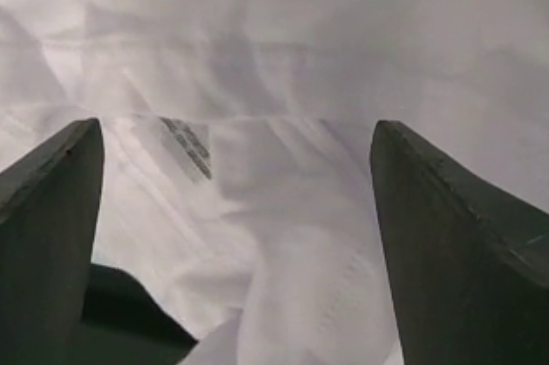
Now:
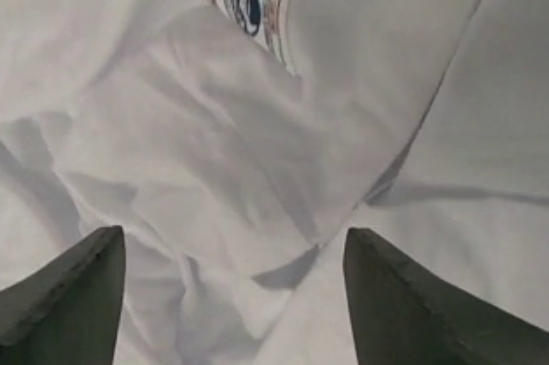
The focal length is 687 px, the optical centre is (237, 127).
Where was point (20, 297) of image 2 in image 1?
on the gripper
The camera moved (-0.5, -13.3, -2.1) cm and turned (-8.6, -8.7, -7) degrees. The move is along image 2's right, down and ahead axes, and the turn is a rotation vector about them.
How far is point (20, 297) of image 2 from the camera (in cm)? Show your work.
In image 1: it moves with the camera, so can't triangulate
Depth ≈ 9.9 cm
